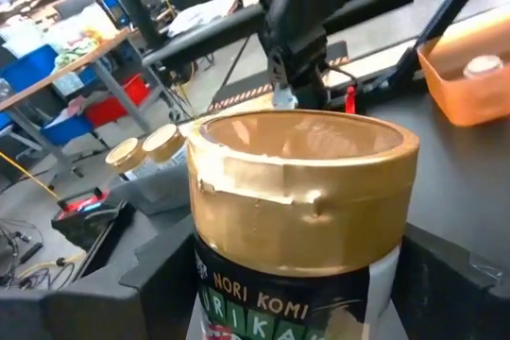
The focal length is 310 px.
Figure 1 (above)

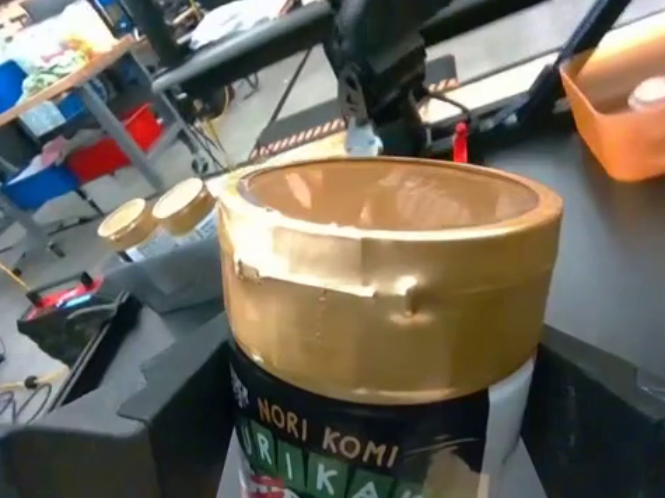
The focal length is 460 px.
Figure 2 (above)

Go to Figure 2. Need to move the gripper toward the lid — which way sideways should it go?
left
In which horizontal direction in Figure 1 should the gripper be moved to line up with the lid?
left
